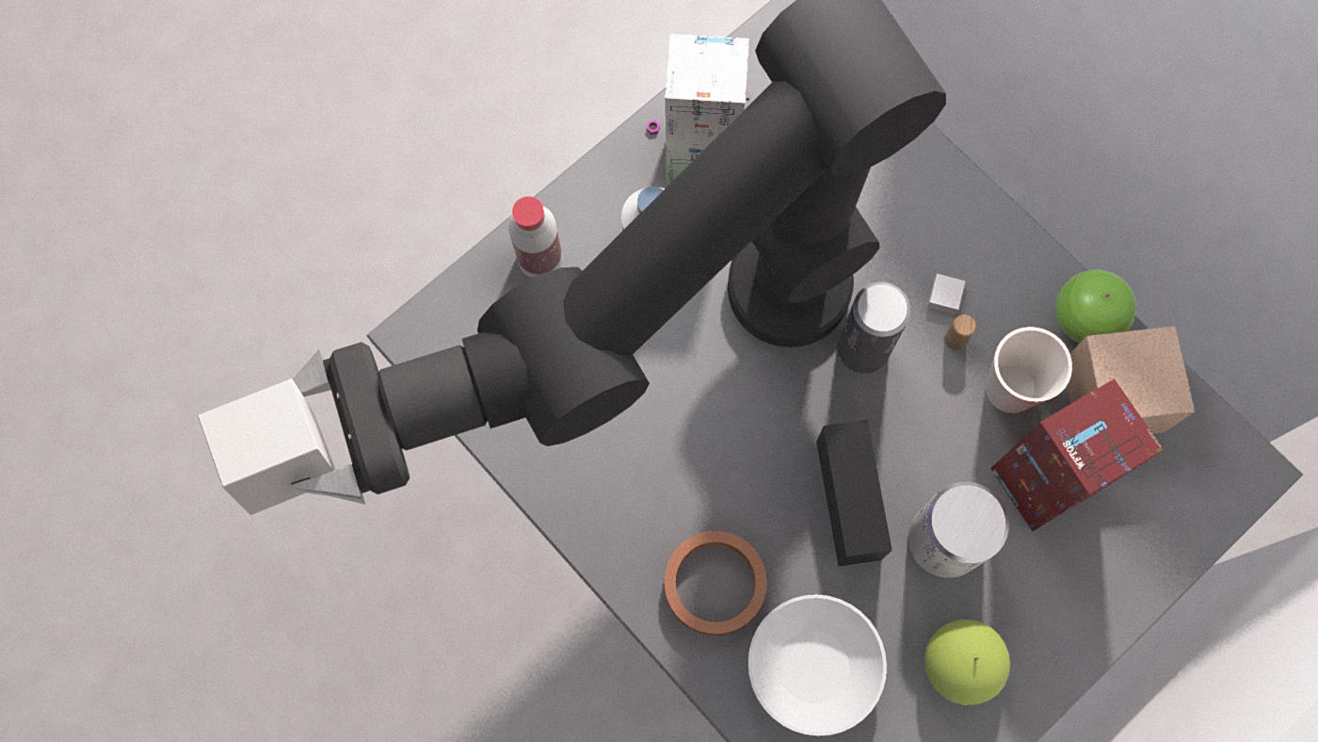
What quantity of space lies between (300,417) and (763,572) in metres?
0.500

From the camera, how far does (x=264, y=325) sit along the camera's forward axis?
223.6 centimetres

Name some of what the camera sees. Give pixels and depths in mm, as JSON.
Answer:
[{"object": "box", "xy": [701, 94], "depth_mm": 1267}, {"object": "can", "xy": [958, 529], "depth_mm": 1245}]

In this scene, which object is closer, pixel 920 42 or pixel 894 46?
pixel 894 46

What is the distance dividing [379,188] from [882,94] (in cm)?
149.7

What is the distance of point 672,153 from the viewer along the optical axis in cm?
138.2

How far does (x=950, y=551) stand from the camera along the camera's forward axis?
1.240 metres

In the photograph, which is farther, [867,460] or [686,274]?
[867,460]

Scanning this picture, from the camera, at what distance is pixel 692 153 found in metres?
1.377

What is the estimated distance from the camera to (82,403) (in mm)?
2204

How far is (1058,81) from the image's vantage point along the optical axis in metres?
1.617

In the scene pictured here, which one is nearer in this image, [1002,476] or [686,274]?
[686,274]

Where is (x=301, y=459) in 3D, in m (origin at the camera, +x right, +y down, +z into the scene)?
(-0.259, 0.064, 1.010)

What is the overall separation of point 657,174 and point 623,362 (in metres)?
0.462

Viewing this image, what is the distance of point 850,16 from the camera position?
37.52 inches

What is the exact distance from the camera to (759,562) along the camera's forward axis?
1.325m

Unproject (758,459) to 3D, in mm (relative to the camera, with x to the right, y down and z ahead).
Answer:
(98, 88, 1376)

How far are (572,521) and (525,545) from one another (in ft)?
2.599
